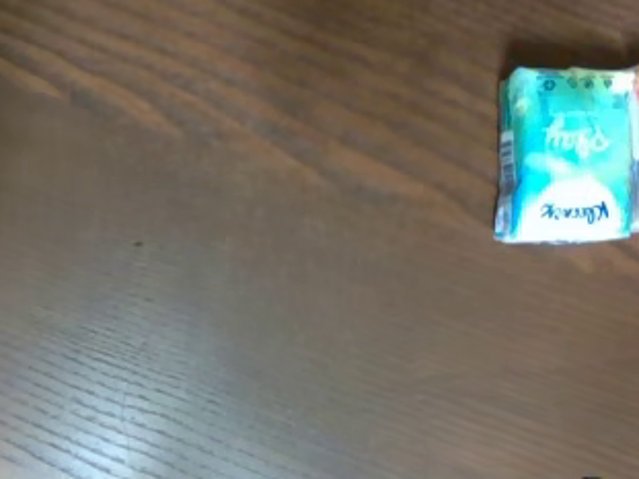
**Please report the distance between the lens and point (477, 56).**
Estimated at 33.1cm.

**What's the camera's distance to point (434, 223)?**
I'd say 33.1cm.

**Along the viewing direction, how far away is point (130, 15)?**
It's about 31.5cm away.

**How far is point (296, 46) to point (477, 56)?**
I'd say 8.5cm.

**What distance is point (319, 3) from the camera at?**
About 32.3cm from the camera.

**Say how far point (434, 223) is from point (208, 272).**
Straight line: 11.1cm.

**What's the distance between point (319, 3) and point (130, 15)?**
Approximately 9.0cm.

